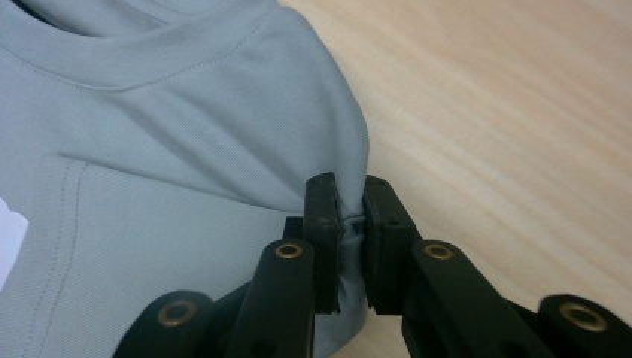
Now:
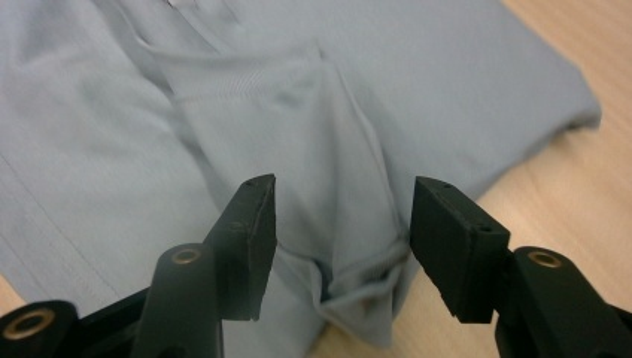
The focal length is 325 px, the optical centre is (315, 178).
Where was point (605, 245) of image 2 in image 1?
out of view
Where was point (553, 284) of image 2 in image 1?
on the gripper
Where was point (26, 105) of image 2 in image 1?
out of view
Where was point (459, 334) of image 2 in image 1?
out of view
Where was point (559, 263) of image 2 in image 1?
on the gripper
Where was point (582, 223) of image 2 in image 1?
out of view
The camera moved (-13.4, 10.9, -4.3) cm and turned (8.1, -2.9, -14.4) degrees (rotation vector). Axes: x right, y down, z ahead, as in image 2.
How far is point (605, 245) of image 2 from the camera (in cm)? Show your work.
Match in image 1: out of view, so can't triangulate
Estimated depth ≈ 14.5 cm
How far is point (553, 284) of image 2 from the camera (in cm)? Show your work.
Match in image 1: it moves with the camera, so can't triangulate
Estimated depth ≈ 6.0 cm
